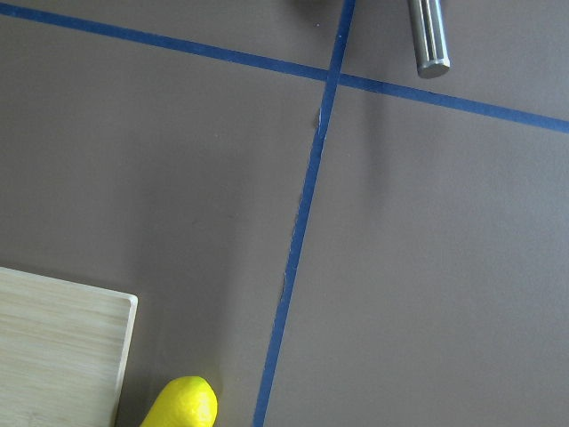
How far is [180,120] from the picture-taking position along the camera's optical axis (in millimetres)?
368

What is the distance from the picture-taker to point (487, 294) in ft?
1.21

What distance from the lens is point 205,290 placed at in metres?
0.37

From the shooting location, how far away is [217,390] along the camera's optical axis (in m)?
0.37

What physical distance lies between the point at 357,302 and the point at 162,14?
0.31 metres

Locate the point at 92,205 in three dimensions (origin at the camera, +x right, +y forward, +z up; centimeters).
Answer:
(-17.4, 36.9, 0.6)

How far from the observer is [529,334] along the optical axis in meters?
0.37

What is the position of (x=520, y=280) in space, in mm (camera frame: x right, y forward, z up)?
(211, 369, -62)

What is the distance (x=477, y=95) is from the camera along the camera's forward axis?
0.37 m

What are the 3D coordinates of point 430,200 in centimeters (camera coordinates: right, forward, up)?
(13.0, 36.7, 1.0)

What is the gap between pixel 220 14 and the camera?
36.6 cm

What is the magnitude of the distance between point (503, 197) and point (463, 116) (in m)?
0.08

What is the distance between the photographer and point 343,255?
369 millimetres

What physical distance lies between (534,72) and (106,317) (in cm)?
43.8

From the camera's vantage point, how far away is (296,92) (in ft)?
1.20

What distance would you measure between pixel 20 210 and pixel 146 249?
11.9 centimetres

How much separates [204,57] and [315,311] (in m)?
0.25

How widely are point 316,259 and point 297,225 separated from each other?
35mm
